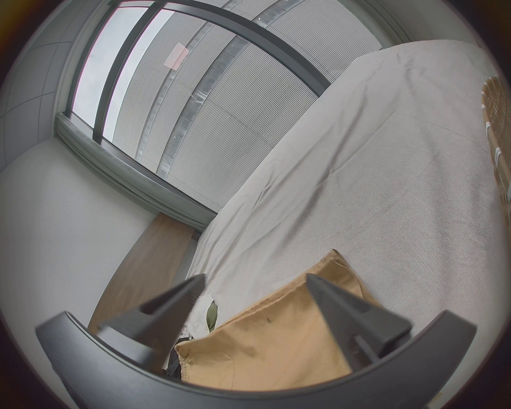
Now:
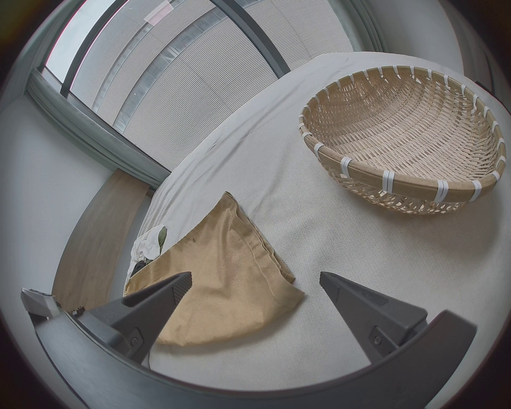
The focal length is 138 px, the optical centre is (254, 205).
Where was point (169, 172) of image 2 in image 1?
[215, 214]
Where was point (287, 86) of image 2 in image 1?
[346, 98]
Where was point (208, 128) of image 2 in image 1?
[252, 164]
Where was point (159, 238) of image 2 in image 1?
[207, 318]
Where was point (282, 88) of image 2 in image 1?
[339, 102]
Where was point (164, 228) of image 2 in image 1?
[214, 303]
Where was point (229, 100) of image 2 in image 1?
[270, 130]
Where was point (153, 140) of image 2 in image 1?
[194, 182]
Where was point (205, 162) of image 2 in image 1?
[261, 213]
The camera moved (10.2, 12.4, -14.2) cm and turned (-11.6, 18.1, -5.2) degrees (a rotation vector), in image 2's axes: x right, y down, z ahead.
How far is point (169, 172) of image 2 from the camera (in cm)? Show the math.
Match in image 1: (215, 214)
Lens distortion: too large to triangulate
Depth by eye ~ 121.6 cm
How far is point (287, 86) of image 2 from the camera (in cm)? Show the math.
Match in image 1: (346, 98)
Lens distortion: too large to triangulate
Depth by eye ~ 53.5 cm
